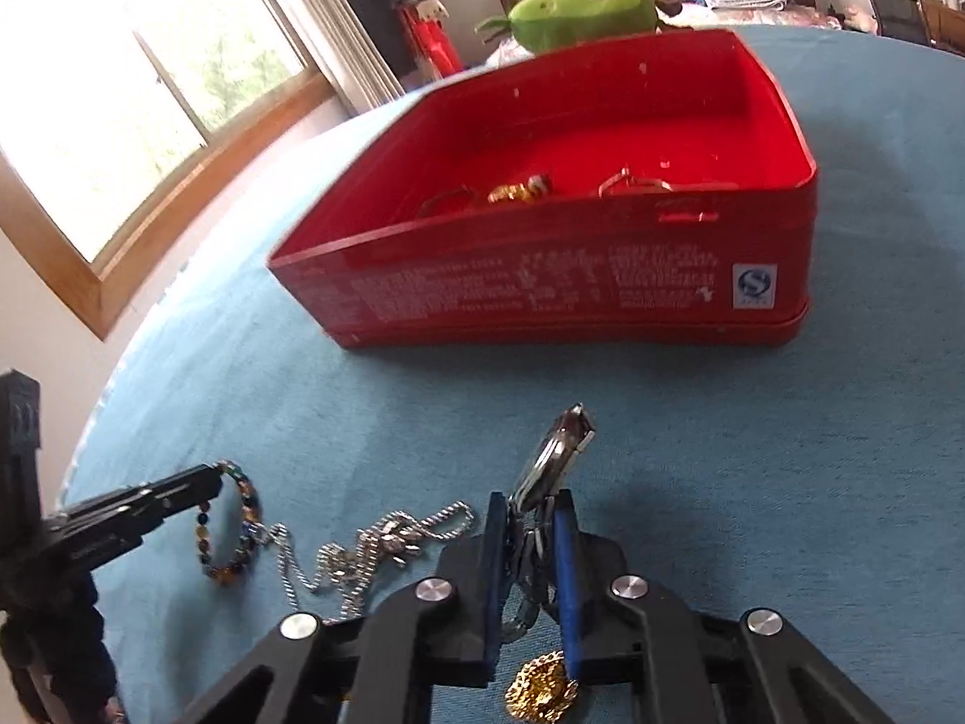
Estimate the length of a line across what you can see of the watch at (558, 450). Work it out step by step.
True size ≈ 3.4 cm
Endpoints: (514, 512), (586, 412)
Size in pixels = √((586 - 514)² + (512 - 412)²) = 123 px
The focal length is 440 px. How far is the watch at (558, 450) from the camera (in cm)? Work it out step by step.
Distance from the camera = focal length · true size / size in pixels = 440 · 3.4 / 123 = 12.2 cm
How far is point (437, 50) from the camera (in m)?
1.74
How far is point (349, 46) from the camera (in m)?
1.42
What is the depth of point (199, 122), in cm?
110.2
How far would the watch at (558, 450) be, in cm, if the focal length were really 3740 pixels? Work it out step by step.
Distance from the camera = focal length · true size / size in pixels = 3740 · 3.4 / 123 = 103.4 cm
